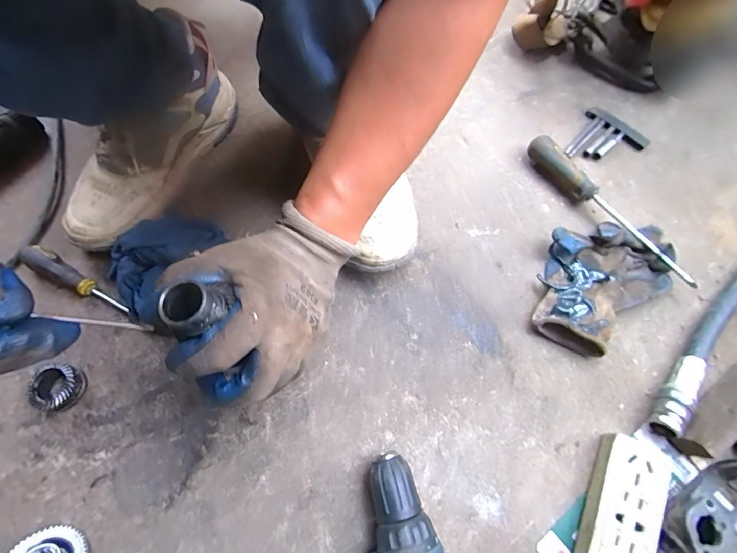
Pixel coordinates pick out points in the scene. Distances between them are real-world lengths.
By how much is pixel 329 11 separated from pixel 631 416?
455mm

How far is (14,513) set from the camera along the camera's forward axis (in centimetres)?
37.6

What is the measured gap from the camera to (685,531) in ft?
1.097

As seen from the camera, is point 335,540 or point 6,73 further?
point 335,540

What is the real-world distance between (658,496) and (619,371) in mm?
120

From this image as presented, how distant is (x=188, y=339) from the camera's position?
0.795 feet

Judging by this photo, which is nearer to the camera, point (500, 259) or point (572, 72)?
point (500, 259)

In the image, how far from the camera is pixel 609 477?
36.3cm

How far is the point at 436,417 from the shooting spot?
40.8 centimetres

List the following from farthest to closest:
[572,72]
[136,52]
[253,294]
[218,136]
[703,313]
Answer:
1. [572,72]
2. [218,136]
3. [703,313]
4. [136,52]
5. [253,294]

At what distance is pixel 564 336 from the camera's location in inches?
16.98

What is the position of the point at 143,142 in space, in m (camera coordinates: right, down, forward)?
(-0.248, -0.148, 0.434)

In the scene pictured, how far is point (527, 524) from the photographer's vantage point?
14.51 inches

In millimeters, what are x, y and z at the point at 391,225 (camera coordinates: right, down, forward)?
(26, -57, 441)

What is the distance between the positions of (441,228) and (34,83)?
405 millimetres

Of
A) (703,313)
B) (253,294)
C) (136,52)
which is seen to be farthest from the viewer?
(703,313)

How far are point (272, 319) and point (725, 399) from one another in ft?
1.430

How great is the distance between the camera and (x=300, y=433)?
1.321 ft

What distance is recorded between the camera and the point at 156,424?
40.7cm

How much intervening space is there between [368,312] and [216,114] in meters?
0.323

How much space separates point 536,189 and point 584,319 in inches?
7.27

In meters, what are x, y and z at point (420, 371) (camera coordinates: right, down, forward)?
(0.056, 0.102, 0.424)
